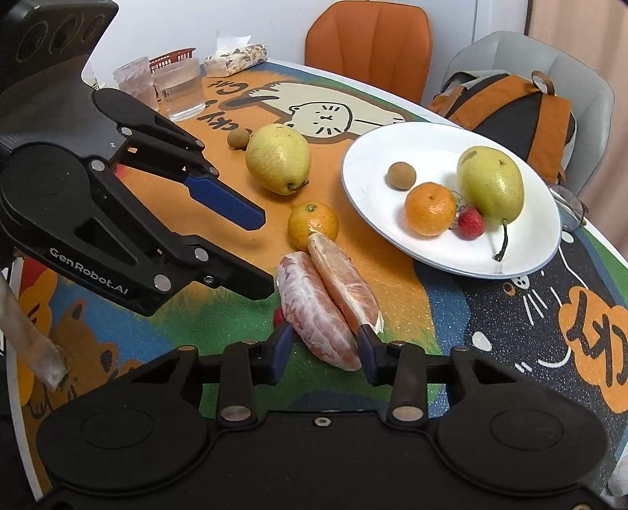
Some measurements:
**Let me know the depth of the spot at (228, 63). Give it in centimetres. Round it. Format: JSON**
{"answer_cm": 55}

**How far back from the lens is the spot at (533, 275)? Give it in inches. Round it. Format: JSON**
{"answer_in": 8}

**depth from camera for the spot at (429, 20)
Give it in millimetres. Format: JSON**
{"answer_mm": 723}

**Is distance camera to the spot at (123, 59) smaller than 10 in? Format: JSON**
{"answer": false}

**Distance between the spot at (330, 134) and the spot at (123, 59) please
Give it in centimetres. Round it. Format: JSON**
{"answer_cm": 78}

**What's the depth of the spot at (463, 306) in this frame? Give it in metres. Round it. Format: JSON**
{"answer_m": 0.20}

